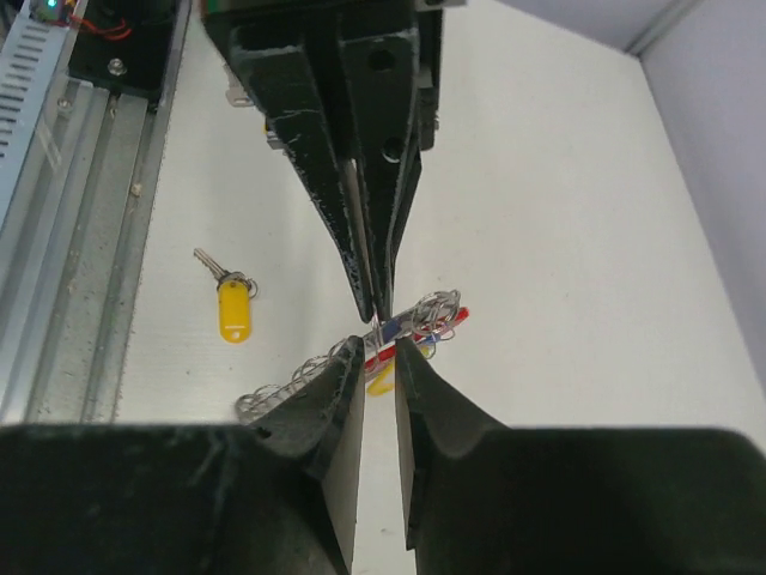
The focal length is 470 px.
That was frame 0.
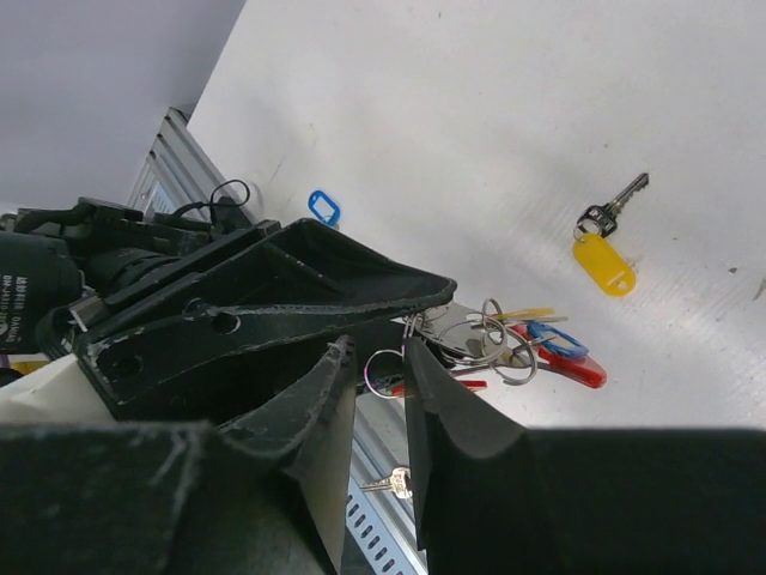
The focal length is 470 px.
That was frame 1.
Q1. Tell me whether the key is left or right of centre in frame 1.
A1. Right.

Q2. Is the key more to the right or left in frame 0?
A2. Left.

